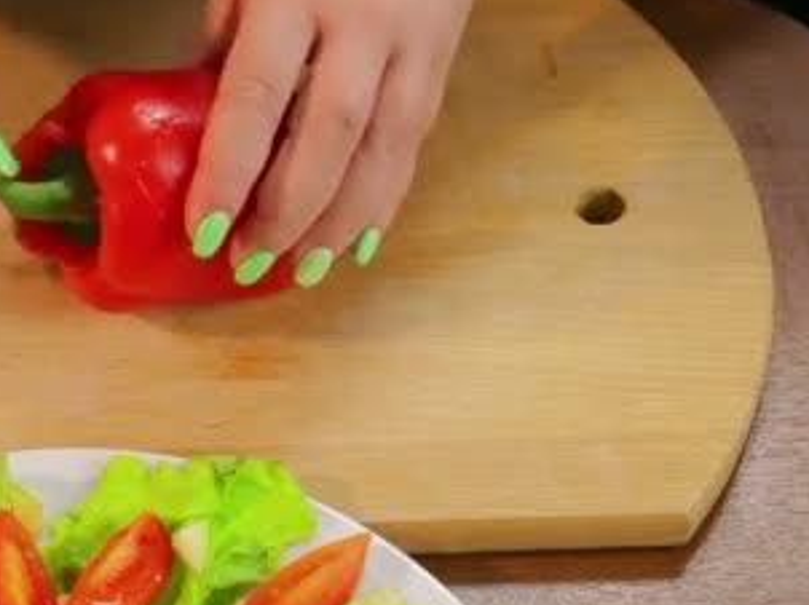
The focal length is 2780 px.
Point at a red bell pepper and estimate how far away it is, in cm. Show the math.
Position in the image: (121, 191)
Edge pixels: (84, 78), (162, 306)
Span in pixels = sqrt((162 - 84)**2 + (306 - 78)**2) = 241 px
Real span ~ 7.8 cm
Depth = focal length * real span / span in pixels = 2780 * 7.8 / 241 = 90.0 cm
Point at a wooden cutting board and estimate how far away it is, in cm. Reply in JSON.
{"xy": [317, 378], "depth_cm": 89.7}
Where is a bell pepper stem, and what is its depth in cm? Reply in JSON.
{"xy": [41, 199], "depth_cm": 89.8}
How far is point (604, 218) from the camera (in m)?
0.949
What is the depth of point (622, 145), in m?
0.964
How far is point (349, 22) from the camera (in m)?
0.868
